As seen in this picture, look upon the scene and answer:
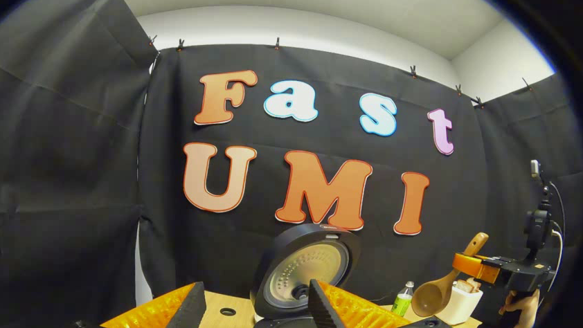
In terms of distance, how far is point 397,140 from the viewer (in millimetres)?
910

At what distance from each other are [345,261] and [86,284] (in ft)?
2.915

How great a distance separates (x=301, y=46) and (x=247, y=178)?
85.8 cm

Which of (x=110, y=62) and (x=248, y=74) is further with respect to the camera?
(x=248, y=74)

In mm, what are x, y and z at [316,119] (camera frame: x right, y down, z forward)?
(110, -219, 938)

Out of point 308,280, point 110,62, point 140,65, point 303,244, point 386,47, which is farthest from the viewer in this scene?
point 386,47

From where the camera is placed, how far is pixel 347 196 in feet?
2.795

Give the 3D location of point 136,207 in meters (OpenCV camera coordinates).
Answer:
(-0.694, 0.211, 0.804)

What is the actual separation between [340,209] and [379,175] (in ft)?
0.768

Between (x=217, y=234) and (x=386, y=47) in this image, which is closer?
(x=217, y=234)

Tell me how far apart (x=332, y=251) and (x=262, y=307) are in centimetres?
19.8

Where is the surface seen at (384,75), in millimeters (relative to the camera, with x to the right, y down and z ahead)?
(510, -536, 1020)

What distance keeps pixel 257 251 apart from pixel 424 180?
80.4cm

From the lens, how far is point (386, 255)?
815 millimetres

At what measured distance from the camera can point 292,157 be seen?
0.874 meters

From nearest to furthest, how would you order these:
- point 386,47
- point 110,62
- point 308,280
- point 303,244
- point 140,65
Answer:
point 303,244 → point 308,280 → point 110,62 → point 140,65 → point 386,47

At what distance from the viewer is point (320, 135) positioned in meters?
0.920

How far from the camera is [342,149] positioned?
90.4 centimetres

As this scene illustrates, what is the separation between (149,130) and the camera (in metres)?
0.892

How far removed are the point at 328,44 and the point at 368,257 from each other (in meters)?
1.219

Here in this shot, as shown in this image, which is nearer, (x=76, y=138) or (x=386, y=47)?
(x=76, y=138)

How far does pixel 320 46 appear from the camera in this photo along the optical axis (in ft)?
3.497

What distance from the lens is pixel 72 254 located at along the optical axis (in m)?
0.388
